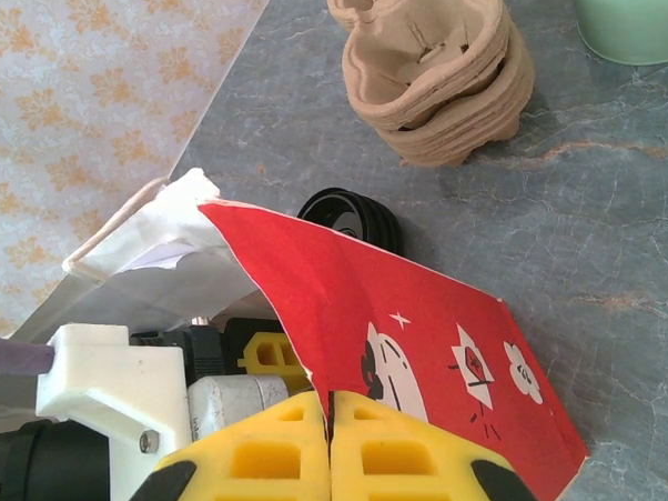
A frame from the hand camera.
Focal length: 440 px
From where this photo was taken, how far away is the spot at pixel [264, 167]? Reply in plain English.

The spot at pixel [264, 167] lies at roughly 50.5 cm from the camera.

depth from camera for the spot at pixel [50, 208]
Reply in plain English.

The camera sees the spot at pixel [50, 208] at a depth of 63.5 cm.

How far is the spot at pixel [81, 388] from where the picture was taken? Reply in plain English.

The spot at pixel [81, 388] has a depth from the camera of 9.4 cm.

